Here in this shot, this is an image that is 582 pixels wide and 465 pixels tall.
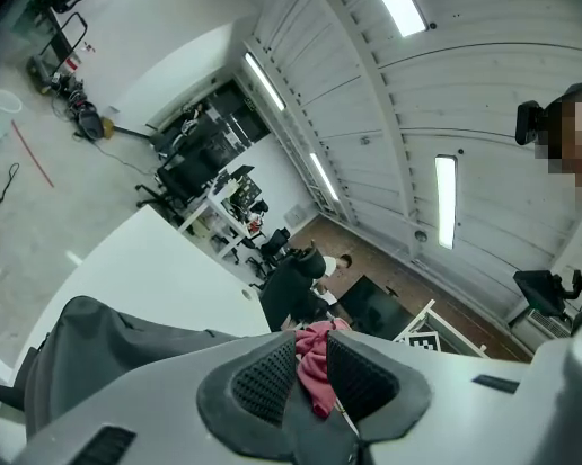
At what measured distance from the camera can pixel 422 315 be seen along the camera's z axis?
1.701 meters

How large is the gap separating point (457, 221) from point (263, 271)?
387.4 centimetres

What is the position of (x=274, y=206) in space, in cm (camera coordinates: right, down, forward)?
(-46.0, -72.7, 478.5)

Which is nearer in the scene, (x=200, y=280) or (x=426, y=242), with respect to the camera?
(x=200, y=280)

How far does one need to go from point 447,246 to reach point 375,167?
5.529 ft

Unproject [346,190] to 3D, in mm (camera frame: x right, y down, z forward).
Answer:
(1376, -1065, 4093)

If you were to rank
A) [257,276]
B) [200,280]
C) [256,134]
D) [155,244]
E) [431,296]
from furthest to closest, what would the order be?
[256,134]
[257,276]
[431,296]
[200,280]
[155,244]

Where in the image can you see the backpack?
(107, 345)

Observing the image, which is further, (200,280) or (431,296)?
(431,296)

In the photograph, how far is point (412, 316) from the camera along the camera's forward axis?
1.950m

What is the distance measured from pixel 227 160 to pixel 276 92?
7.569 ft

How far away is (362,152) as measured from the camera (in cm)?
262.7

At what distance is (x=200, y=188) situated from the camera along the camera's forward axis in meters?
2.317

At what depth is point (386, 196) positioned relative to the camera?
2.867 metres

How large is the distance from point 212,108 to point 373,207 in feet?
15.470

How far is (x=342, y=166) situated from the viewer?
136.79 inches

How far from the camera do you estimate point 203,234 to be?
257.9 centimetres

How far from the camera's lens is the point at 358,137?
246.5cm
